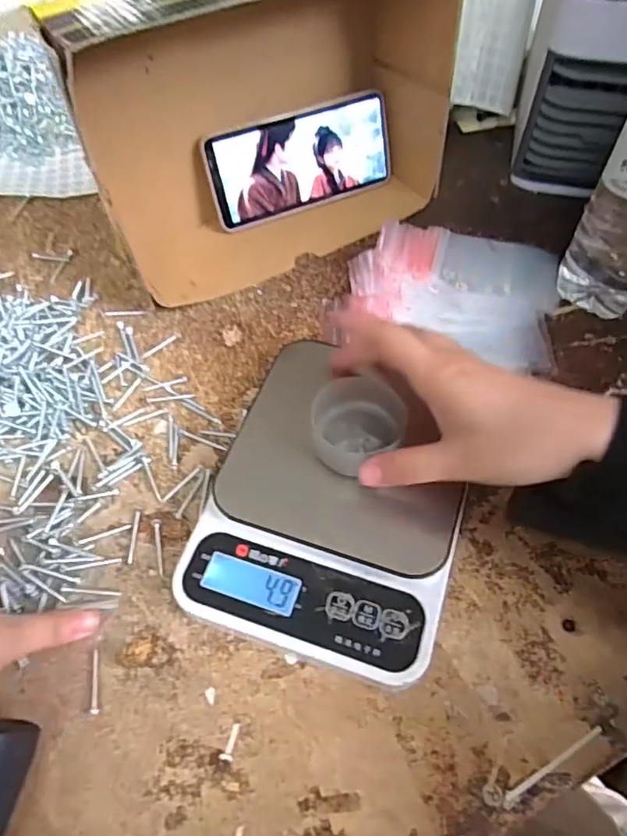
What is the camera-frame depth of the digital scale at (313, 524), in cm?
34.2
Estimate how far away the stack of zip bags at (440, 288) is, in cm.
45.5
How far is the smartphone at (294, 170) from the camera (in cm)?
49.3
